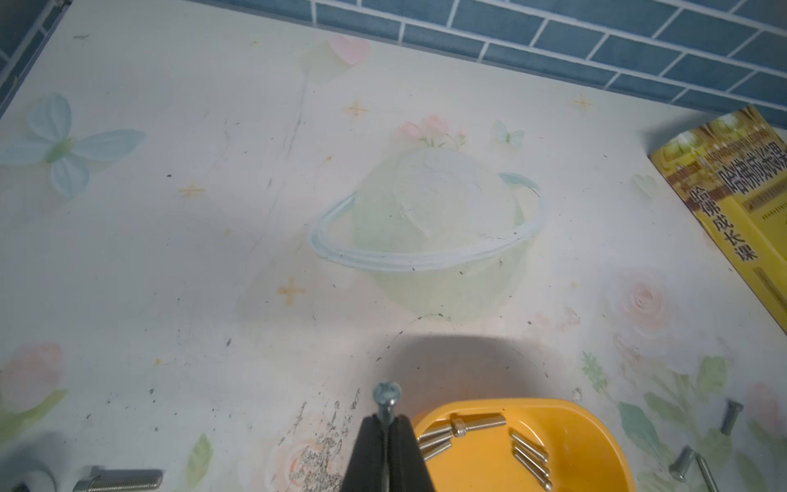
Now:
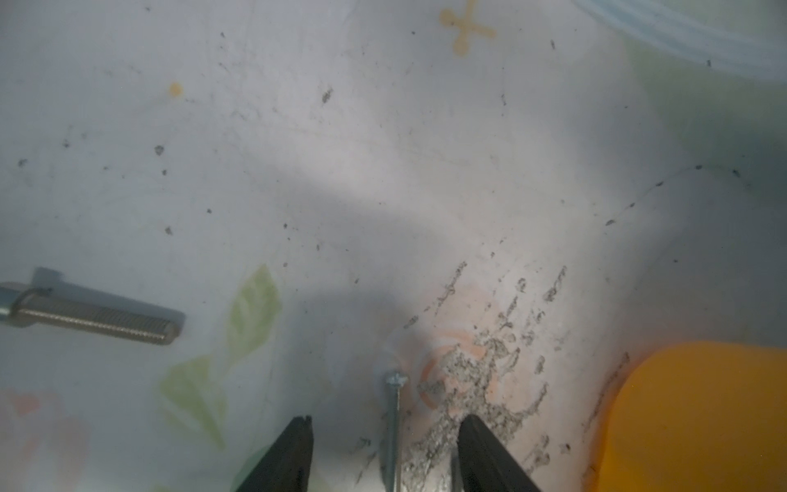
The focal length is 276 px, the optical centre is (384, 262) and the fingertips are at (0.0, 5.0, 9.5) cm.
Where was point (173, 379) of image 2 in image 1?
out of view
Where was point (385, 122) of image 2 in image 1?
[257, 345]
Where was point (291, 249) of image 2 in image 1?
[216, 421]
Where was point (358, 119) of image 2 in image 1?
[244, 348]
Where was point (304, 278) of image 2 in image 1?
[224, 434]
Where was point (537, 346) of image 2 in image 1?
[351, 435]
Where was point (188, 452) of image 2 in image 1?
out of view
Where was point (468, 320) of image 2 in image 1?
[311, 431]
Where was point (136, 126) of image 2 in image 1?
[140, 383]
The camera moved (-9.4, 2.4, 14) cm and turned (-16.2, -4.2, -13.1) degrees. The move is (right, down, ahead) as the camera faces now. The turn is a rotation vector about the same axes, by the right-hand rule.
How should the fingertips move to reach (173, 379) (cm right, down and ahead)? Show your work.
Match in image 1: out of view, so can't triangulate
Estimated depth ≈ 9.4 cm
Right of the camera ≈ -7.2 cm
Down from the camera ≈ 3.7 cm
Offset = (right, down, depth) − fingertips = (-7.2, 3.7, 9.4) − (0.0, 5.0, 9.5) = (-7.2, -1.3, -0.1) cm
Would closing now pinch that exact spot? no
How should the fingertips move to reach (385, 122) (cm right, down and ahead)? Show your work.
Match in image 1: (257, 345)
Lens distortion: small, but non-square pixels can throw off triangulation
Estimated depth ≈ 10.6 cm
Right of the camera ≈ 0.0 cm
Down from the camera ≈ -5.1 cm
Offset = (right, down, depth) − fingertips = (0.0, -5.1, 10.6) − (0.0, 5.0, 9.5) = (0.0, -10.1, 1.1) cm
Would closing now pinch that exact spot? no
